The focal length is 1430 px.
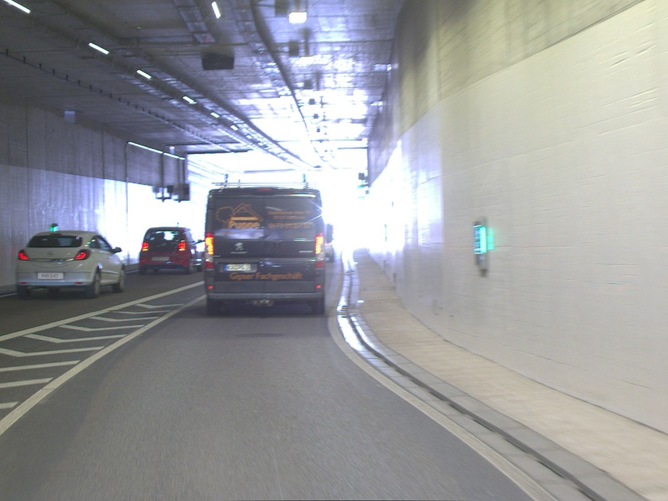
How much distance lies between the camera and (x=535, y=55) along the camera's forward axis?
13.5 meters

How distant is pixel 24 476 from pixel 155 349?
29.4 ft

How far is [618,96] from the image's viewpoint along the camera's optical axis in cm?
1096

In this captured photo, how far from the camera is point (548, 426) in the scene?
10557mm

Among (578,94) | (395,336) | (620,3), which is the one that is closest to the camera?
(620,3)

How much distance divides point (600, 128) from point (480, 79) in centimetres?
480

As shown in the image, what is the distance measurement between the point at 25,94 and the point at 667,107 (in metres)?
28.9

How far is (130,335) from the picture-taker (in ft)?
65.7

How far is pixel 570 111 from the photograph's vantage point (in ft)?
40.6

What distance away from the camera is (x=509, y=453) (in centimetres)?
955

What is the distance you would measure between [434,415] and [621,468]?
278cm

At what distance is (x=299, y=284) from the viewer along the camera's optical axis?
23.1m

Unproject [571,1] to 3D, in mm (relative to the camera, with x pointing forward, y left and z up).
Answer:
(12227, -2030, 2120)

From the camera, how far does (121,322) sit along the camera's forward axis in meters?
22.6

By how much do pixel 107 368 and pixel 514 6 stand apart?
18.8ft

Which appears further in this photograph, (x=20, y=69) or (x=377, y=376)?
(x=20, y=69)

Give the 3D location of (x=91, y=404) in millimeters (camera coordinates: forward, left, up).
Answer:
(12401, 2101, -1329)

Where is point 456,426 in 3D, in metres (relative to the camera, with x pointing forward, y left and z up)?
(10.86, -0.93, -1.32)

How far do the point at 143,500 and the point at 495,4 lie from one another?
8656 mm

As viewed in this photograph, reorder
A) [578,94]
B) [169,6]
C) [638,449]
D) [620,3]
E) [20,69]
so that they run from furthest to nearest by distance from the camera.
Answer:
[20,69] → [169,6] → [578,94] → [620,3] → [638,449]

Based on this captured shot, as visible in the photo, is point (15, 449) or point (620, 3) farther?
point (620, 3)

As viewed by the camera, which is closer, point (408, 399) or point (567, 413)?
point (567, 413)

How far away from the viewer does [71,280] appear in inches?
1145
